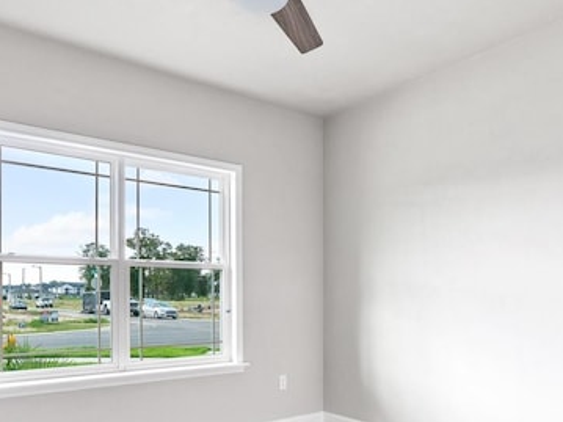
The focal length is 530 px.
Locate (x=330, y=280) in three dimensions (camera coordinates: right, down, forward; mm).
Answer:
(400, 594, 4556)

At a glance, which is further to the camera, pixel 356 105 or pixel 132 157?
pixel 356 105

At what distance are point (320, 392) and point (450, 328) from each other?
54.0 inches

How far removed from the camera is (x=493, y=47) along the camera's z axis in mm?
3598

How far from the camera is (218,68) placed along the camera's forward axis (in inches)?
145

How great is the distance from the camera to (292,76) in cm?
387

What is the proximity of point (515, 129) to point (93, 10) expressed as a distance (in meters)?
2.57

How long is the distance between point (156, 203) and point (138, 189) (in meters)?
0.17

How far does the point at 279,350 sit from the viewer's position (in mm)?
4218

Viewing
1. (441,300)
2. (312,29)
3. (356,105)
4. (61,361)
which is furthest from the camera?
(356,105)

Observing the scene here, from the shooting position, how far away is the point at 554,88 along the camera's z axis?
10.8 ft

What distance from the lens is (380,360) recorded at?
13.4ft

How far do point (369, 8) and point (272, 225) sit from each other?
181 cm

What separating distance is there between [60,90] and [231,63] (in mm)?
1123

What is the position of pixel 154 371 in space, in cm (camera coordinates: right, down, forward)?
(-85, 107, 340)

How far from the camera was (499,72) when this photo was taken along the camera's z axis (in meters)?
3.57

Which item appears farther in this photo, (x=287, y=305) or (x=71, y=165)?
(x=287, y=305)

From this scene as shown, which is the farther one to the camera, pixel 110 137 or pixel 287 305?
pixel 287 305

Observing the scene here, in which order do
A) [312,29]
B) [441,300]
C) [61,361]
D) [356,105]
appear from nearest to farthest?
1. [312,29]
2. [61,361]
3. [441,300]
4. [356,105]

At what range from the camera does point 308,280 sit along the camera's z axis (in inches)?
177

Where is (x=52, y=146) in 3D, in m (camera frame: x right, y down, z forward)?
(-1.42, -0.40, 3.21)

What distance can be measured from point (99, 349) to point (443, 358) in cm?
230

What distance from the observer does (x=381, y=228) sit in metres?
4.19
